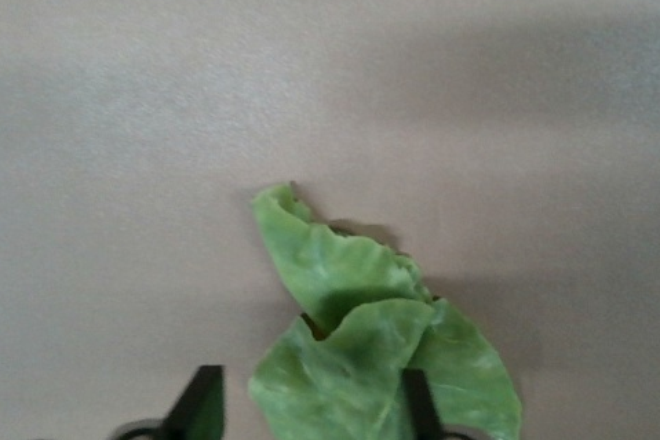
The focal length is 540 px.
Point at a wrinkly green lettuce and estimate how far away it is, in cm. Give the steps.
Pixel: (330, 399)
Edges: (253, 396), (441, 298)
Size in the image = sqrt((441 - 253)^2 + (396 - 298)^2) = 212 px
True size: about 7.2 cm
Depth = focal length * true size / size in the image = 540 * 7.2 / 212 = 18.3 cm
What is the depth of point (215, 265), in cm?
20.3
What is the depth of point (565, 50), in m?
0.170
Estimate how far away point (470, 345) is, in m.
0.176
